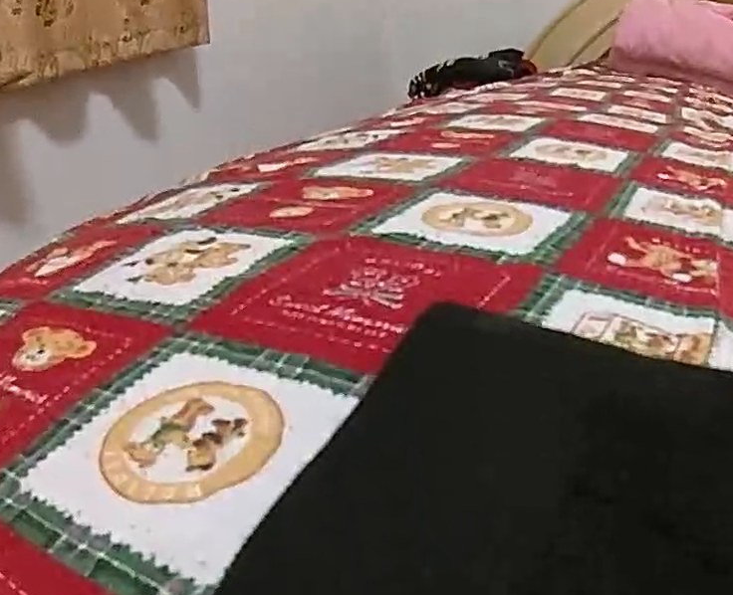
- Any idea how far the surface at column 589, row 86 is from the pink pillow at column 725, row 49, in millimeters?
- 495 millimeters
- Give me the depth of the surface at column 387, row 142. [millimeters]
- 466 millimeters
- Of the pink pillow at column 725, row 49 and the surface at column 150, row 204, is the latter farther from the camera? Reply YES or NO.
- NO
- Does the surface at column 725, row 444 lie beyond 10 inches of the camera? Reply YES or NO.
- NO
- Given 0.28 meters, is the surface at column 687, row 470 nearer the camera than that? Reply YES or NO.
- YES
